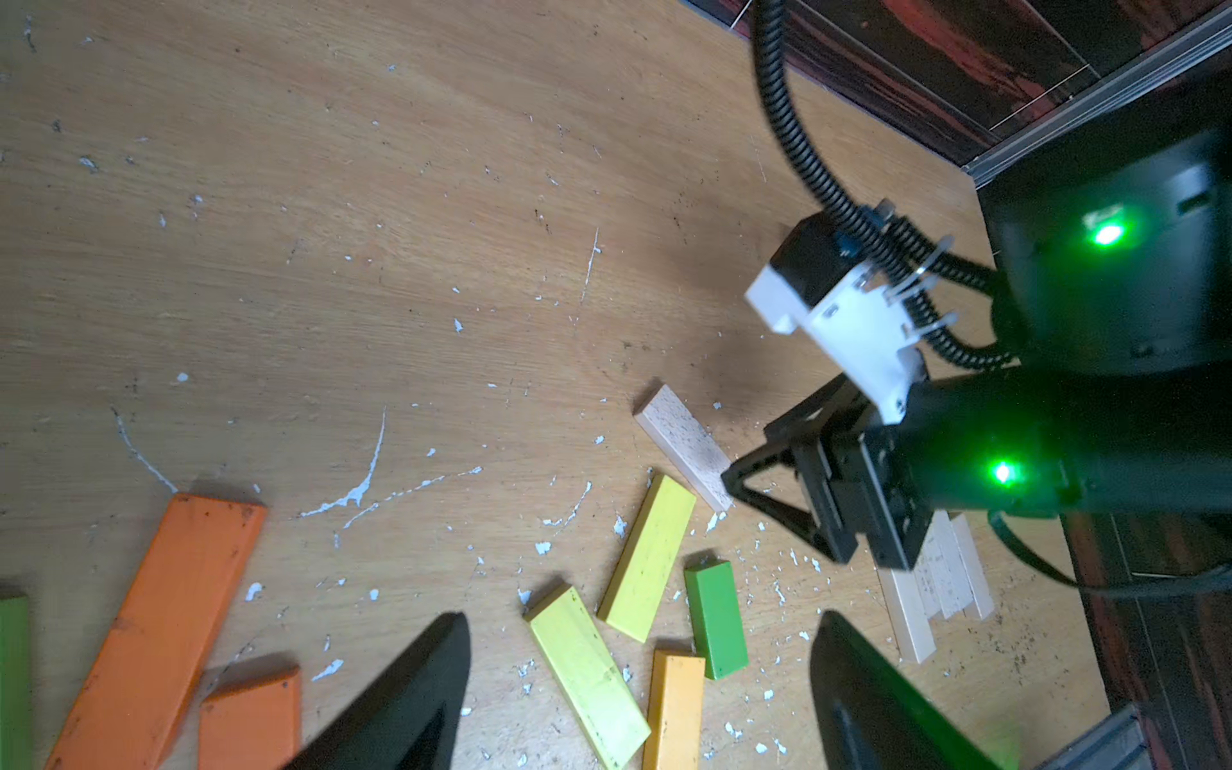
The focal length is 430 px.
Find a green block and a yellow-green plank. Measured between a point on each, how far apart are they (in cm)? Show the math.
Green block: at (708, 581), depth ≈ 28.0 cm
Yellow-green plank: at (588, 677), depth ≈ 23.2 cm
Difference in the image plane ≈ 7.9 cm
Depth difference = 28.0 − 23.2 = 4.8 cm
Straight-line distance = √(difference in the image plane² + depth difference²) = √(7.9² + 4.8²) = 9.2 cm
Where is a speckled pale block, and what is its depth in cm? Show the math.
Location: (665, 418)
Opposite edges: (648, 399), (724, 488)
Span in the image = √((724 − 648)² + (488 − 399)²) = 117 px
Real span ≈ 8.1 cm
Depth = focal length × real span / span in the image = 430 × 8.1 / 117 = 29.8 cm
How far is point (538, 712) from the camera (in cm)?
22.9
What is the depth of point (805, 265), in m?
0.18
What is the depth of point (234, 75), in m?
0.23
